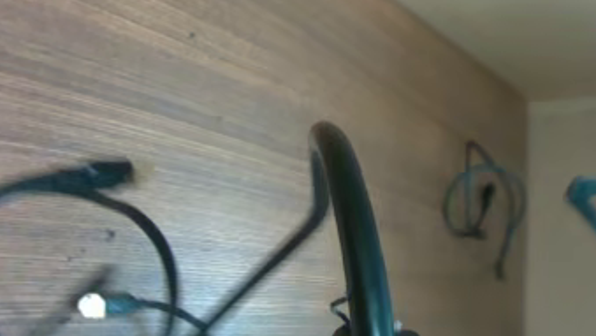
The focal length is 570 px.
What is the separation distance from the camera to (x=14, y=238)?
0.389 meters

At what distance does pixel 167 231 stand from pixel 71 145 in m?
0.099

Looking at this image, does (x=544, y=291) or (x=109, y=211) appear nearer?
(x=109, y=211)

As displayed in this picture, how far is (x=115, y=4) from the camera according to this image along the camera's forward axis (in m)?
0.445

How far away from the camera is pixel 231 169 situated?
1.693 ft

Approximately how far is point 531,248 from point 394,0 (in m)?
0.537

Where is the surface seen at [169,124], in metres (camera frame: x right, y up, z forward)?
(-0.100, 0.036, 0.475)

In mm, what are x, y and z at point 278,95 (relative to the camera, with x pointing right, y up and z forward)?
(-17, 70, 561)

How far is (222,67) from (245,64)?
0.027 m

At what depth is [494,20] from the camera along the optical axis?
0.718 metres

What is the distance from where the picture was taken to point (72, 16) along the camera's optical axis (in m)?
0.422

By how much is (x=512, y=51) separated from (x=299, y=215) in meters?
0.450

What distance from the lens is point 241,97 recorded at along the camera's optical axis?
52.8 cm

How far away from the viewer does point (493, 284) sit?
882mm

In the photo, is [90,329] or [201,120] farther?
[201,120]

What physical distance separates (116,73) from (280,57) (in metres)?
0.173

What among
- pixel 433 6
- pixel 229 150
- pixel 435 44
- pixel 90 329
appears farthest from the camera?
pixel 435 44

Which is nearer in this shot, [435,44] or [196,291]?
[196,291]

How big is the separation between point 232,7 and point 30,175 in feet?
0.748

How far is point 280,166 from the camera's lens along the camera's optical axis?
55.9 centimetres

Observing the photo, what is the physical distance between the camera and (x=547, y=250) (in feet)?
3.160

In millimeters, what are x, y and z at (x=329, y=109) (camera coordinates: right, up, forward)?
(36, 63, 614)

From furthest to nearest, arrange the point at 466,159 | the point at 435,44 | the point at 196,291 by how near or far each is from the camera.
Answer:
1. the point at 466,159
2. the point at 435,44
3. the point at 196,291
